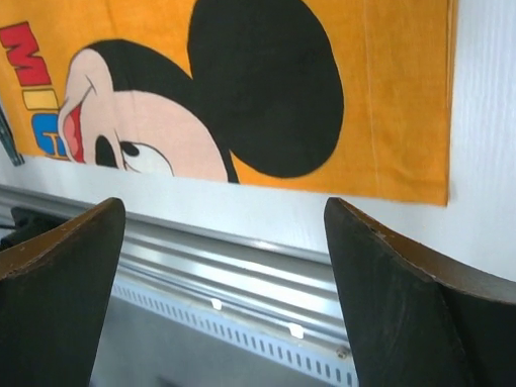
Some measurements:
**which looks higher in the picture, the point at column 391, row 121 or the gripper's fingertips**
The point at column 391, row 121.

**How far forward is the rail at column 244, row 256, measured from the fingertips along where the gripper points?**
About 9.5 cm.

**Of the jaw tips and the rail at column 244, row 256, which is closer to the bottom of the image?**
The rail at column 244, row 256.

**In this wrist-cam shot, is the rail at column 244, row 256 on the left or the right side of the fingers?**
Right.

